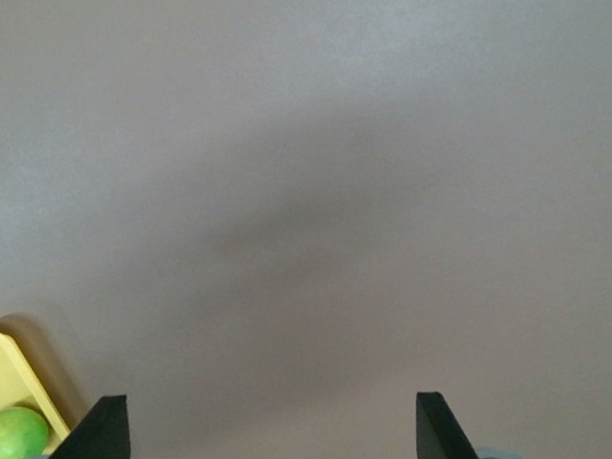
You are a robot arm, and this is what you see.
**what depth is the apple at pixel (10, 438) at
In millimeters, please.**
around 574 mm

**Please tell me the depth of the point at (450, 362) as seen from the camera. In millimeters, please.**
around 572 mm

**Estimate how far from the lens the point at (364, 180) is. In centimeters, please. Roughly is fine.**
around 51 cm

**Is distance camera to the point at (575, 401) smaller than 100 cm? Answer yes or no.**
yes

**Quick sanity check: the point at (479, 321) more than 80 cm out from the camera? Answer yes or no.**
no

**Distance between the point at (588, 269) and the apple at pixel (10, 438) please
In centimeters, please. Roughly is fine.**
around 69 cm

